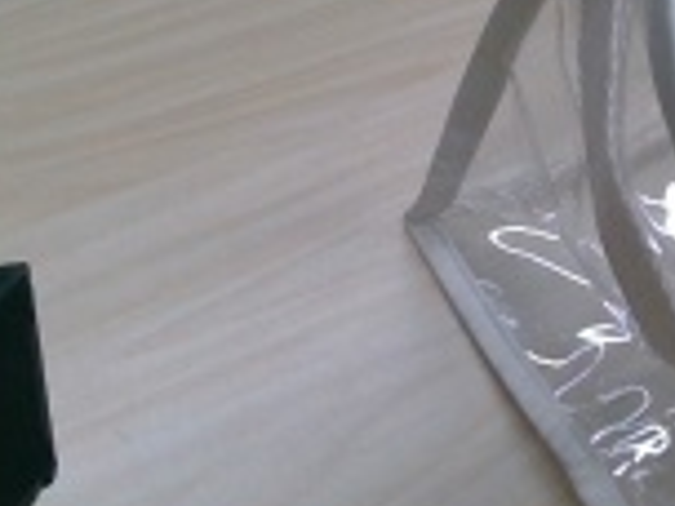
How far is point x=215, y=184 from me, looking through this camera?
34.1 cm
How far away from the viewer does point x=148, y=122 sit?
35.8 cm
Does the camera see point x=637, y=419 from a shorter distance than point x=348, y=108?
yep
I'd like the distance from the camera to point x=126, y=153.
35.1 cm
What depth does the camera see point x=153, y=277 at?
32.4 cm
how far away is point x=215, y=184 from point x=148, y=122
3.9 cm
What's the camera's distance to point x=28, y=201?
34.2 cm
Point x=126, y=153 and point x=153, y=277: distance?
5.3 cm
